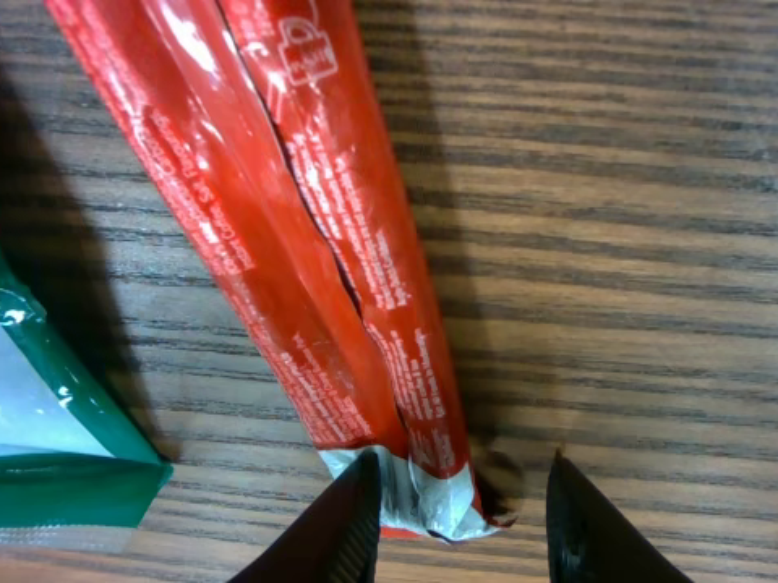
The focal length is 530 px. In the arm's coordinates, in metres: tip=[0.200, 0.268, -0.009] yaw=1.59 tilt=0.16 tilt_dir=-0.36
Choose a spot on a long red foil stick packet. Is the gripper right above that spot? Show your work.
Long red foil stick packet: pixel (232, 73)
Going straight down, the gripper lands at: (462, 483)
Error right in the image: about -0.025 m
Error up in the image: about 0.069 m
Image right, in the arm's axes = (cos(yaw), sin(yaw)) = (cos(1.59), sin(1.59)) = (-0.019, 1.000)
Image up, in the arm's axes = (-sin(yaw), cos(yaw)) = (-1.000, -0.019)
Move = error right * image right + error up * image up = -0.025 * (-0.019, 1.000) + 0.069 * (-1.000, -0.019) = (-0.069, -0.026) m
Goal = tip + move = (0.200, 0.268) + (-0.069, -0.026) = (0.131, 0.242) m
Distance to move = sqrt((-0.069)^2 + (-0.026)^2) = 0.074 m
Lined up (within 0.02 m)? 0.074 >= 0.02, so no
